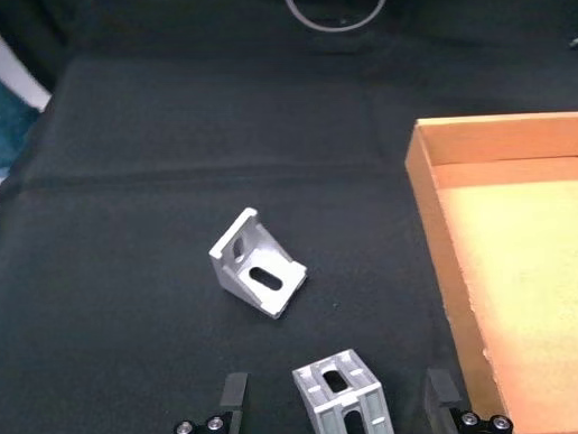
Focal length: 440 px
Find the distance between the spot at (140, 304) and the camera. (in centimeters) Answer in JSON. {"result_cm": 25.7}
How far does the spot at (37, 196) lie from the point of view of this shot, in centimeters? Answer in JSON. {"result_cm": 30.3}
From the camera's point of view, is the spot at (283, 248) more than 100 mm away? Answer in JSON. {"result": true}
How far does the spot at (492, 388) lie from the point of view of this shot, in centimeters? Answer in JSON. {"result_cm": 19.5}
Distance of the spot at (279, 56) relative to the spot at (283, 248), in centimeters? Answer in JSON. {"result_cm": 19.1}
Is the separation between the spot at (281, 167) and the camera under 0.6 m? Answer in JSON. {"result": true}
